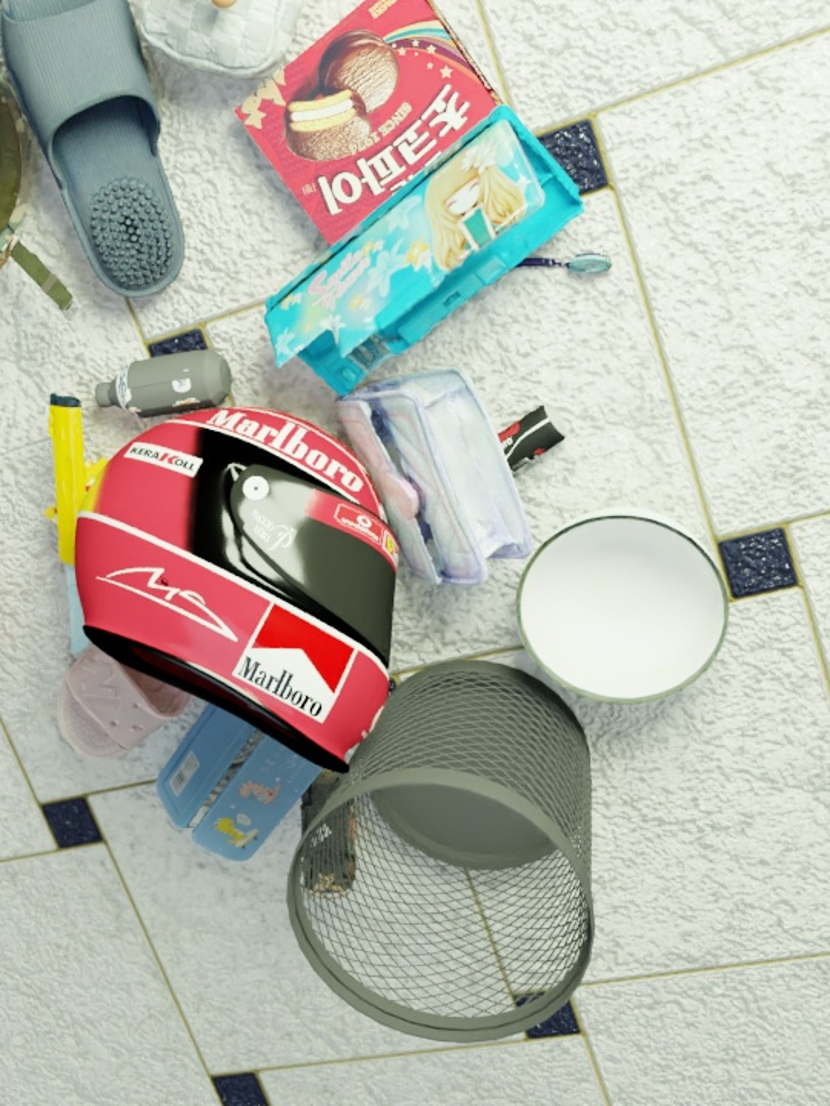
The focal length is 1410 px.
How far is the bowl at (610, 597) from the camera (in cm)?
106.9
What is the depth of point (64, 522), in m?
1.15
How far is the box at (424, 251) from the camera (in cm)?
97.5
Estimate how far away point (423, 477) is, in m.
1.03
